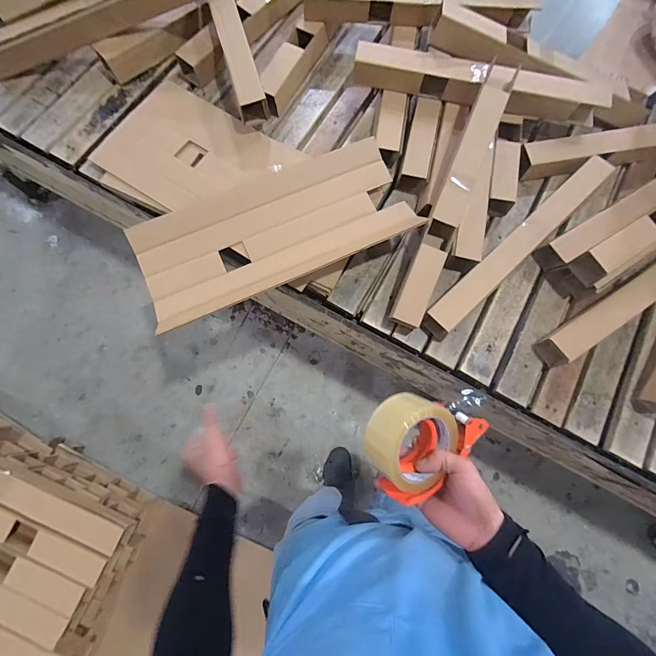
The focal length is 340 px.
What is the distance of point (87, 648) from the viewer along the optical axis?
1000mm

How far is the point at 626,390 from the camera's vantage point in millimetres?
883

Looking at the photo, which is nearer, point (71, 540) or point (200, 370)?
point (71, 540)

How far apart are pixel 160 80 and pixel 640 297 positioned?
1.489m

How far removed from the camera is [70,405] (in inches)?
52.54

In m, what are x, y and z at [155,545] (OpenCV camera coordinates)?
(-0.597, 0.755, 1.181)

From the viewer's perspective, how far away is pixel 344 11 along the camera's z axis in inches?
38.53

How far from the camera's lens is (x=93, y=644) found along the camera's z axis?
1031 millimetres

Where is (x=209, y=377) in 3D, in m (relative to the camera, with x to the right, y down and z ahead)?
(-0.487, 0.201, 1.398)

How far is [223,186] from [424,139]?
1.884 feet

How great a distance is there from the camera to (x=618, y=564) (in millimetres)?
1220

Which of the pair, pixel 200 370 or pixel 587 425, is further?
pixel 200 370

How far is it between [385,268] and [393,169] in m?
0.312

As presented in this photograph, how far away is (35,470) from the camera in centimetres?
101.3

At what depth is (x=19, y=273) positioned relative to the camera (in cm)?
142.2

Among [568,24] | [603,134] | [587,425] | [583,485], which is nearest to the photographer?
[587,425]

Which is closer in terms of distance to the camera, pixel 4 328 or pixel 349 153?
pixel 349 153

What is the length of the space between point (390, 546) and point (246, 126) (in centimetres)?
102.2

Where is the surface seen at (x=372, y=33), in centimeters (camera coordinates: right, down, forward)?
(14.4, -95.1, 110.1)

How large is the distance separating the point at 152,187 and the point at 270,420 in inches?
35.51

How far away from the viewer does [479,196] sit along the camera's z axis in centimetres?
89.1

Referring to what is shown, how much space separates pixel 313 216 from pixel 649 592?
1710 mm

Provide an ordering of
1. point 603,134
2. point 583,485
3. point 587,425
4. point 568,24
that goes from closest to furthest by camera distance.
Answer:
point 587,425 → point 603,134 → point 568,24 → point 583,485
